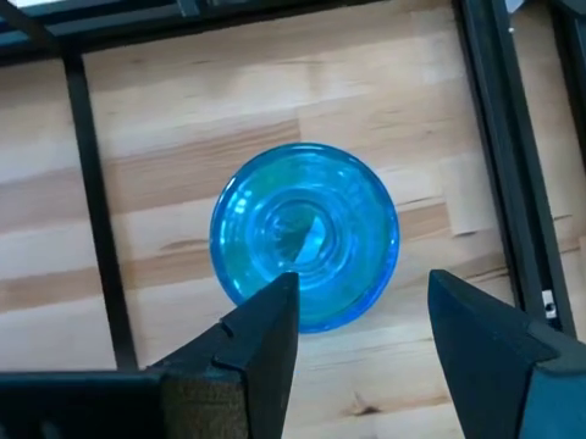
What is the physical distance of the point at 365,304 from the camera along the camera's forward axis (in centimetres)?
14.1

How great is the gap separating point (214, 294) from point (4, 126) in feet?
0.52

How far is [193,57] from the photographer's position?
0.769 ft

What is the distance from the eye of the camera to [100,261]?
0.762 ft

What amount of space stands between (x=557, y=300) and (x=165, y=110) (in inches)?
9.33

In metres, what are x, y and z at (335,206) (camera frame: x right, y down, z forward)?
(0.015, -0.005, 0.141)

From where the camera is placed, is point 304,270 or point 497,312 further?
point 304,270

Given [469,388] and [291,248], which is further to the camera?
[291,248]

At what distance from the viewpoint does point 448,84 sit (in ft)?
0.72

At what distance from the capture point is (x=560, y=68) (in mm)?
214

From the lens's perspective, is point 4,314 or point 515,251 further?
point 4,314

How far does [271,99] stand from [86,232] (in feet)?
0.43

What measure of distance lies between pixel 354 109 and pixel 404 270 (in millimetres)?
96

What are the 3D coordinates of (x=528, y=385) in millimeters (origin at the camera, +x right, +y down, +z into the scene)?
(37, 26, 58)

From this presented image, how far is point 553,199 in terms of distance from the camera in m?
0.21

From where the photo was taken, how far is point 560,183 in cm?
21.0

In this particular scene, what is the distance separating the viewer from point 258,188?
0.14 metres

